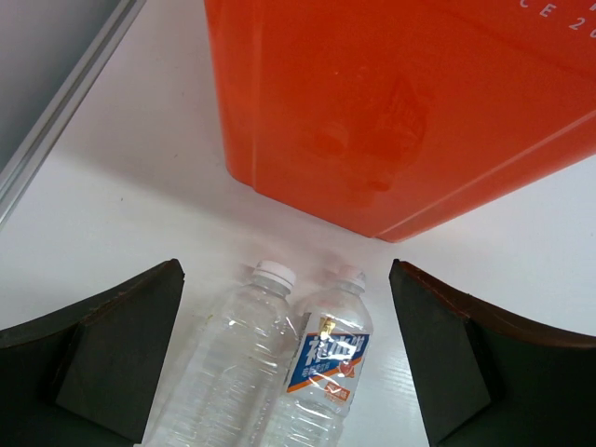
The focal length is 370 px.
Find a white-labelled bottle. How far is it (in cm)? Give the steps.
Pixel: (311, 409)
Endpoints: (295, 353), (360, 370)
Apparent span = sqrt((360 - 295)^2 + (370 - 353)^2) = 67 px
True span: about 5.9 cm
Depth = focal length * true span / apparent span = 370 * 5.9 / 67 = 32.6 cm
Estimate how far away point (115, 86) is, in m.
0.421
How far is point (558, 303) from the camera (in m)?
0.437
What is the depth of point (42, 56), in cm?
46.9
